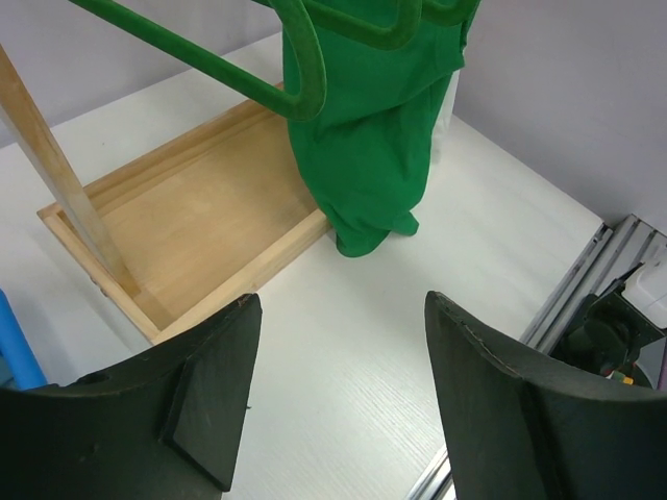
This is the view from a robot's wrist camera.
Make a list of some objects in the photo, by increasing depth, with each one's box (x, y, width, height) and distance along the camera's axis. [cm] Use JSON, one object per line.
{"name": "green plastic hanger", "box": [70, 0, 256, 121], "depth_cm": 15.3}
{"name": "green plastic hanger", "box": [302, 0, 120, 50], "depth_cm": 21.4}
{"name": "blue plastic object", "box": [0, 290, 47, 100], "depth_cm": 32.6}
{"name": "green cloth", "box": [283, 0, 187, 257], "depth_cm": 53.6}
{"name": "wooden rack", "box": [0, 46, 328, 298], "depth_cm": 56.0}

